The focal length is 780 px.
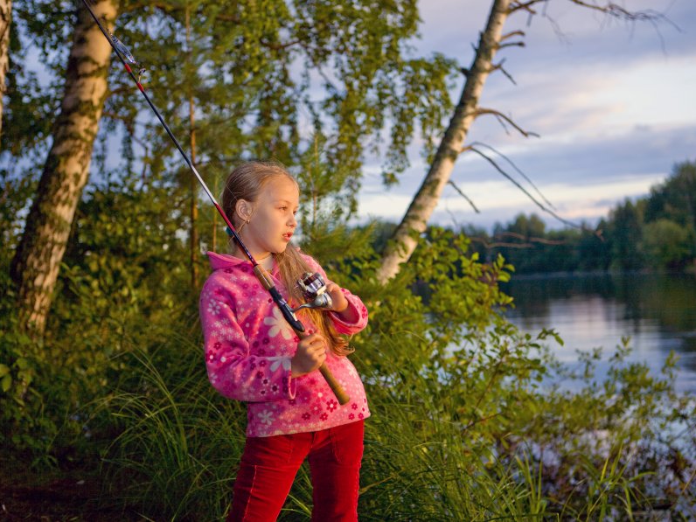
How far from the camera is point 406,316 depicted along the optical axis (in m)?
5.04

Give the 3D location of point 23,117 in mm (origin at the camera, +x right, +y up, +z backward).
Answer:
(-3047, 1346, -7421)

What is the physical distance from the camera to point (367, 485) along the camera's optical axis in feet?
11.2

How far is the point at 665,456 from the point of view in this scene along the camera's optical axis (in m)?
6.79

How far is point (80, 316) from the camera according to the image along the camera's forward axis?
6098mm

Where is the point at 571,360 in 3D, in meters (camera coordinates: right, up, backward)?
(3.95, -1.76, -13.80)

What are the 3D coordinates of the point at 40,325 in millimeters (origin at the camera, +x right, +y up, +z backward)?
(-2103, -443, -5411)

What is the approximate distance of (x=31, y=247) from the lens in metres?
5.43

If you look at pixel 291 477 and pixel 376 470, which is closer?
pixel 291 477

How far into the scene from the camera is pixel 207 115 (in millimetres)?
6080

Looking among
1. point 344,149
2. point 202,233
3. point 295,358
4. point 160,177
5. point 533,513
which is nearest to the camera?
point 295,358

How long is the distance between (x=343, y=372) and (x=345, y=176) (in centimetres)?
267

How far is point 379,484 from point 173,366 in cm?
164

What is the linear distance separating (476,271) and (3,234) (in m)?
3.68

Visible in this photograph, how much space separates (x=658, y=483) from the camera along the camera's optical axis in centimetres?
650

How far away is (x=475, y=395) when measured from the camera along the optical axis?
511 cm

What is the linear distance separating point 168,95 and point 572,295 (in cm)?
3650

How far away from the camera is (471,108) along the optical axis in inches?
262

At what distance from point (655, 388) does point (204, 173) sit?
16.1 feet

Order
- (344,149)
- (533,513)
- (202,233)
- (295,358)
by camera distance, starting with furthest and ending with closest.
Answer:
(344,149) → (202,233) → (533,513) → (295,358)

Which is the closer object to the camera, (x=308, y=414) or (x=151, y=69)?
(x=308, y=414)

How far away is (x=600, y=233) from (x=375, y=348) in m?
3.36

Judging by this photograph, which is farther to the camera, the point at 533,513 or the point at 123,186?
the point at 123,186
